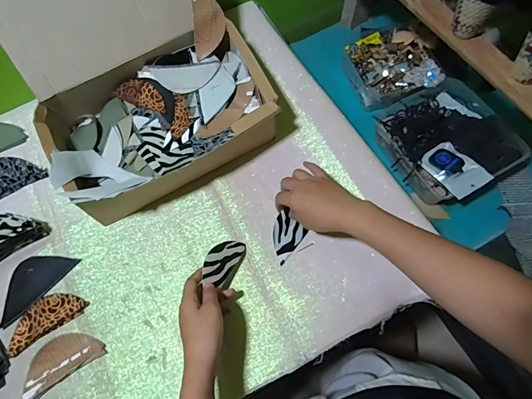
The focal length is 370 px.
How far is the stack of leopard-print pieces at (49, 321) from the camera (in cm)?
53.5
